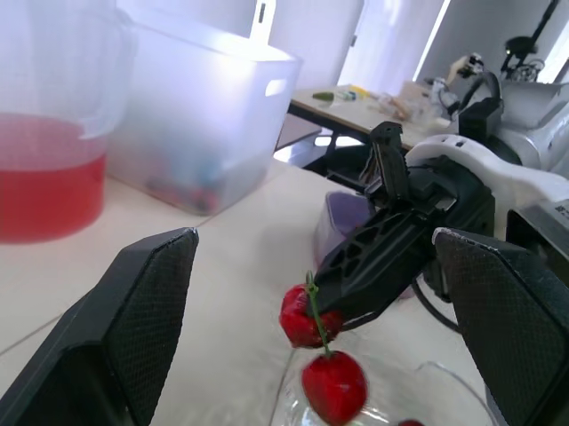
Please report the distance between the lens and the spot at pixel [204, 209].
0.503 metres
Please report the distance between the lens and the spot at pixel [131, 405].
0.062 metres
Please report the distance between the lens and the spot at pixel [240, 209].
0.555 metres
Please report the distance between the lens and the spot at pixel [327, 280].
0.141 metres
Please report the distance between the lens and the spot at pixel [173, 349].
0.079 metres
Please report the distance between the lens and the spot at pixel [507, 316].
0.069 metres
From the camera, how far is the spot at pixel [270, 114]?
0.535 metres
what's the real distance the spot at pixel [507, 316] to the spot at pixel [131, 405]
0.073 metres
